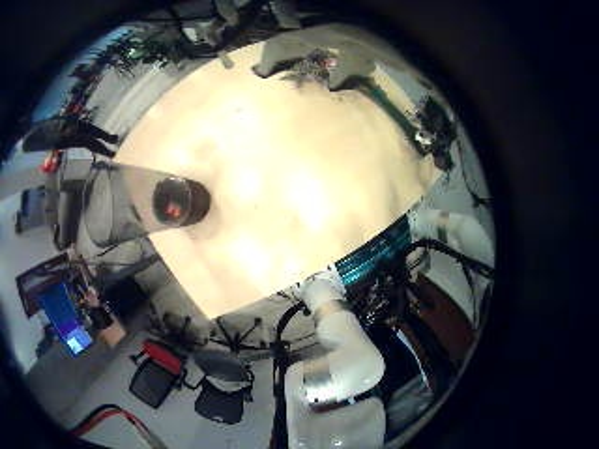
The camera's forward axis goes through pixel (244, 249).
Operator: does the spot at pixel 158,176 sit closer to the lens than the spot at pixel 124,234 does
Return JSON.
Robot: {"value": false}
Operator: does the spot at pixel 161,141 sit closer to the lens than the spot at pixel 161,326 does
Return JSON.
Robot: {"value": true}
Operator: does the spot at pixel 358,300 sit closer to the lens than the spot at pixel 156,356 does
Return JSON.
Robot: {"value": true}
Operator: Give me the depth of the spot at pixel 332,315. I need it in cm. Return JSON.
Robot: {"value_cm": 24.6}
